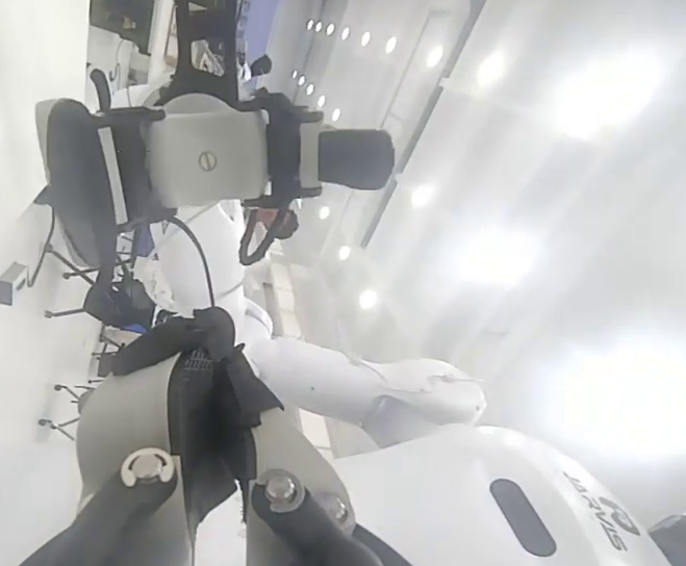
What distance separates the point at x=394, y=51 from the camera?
6.86 m.
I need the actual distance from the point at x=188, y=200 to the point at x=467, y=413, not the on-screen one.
0.49 m.
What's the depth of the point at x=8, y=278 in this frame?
2.16 m.
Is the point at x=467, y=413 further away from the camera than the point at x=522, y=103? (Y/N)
N.
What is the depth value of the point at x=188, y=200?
0.22 m.
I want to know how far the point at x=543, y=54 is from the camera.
5.76 m.
